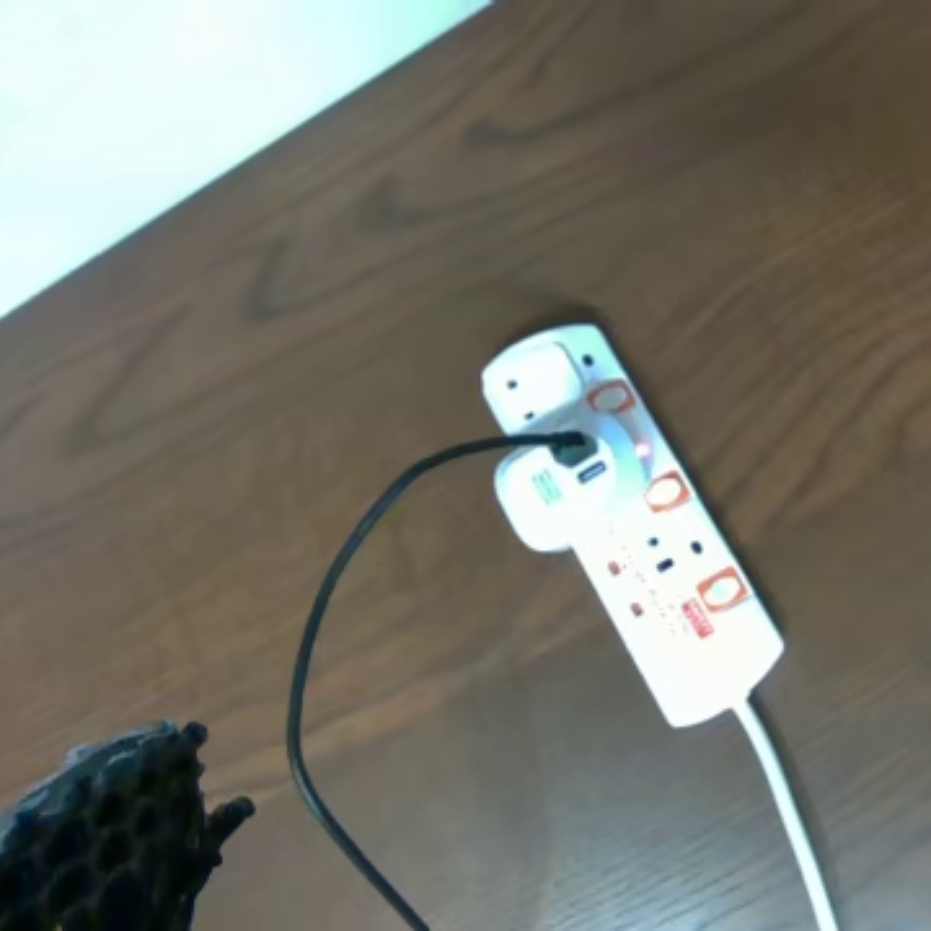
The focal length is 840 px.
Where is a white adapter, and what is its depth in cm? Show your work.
Pixel: (603, 502)
Opposite edges: (509, 347), (724, 710)
Apparent size = √((724 − 509)² + (710 − 347)²) = 422 px
True size ≈ 20.7 cm
Distance from the camera = focal length × true size / apparent size = 840 × 20.7 / 422 = 41.2 cm
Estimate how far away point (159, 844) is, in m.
0.090
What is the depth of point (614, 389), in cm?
42.2
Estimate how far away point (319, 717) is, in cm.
45.1
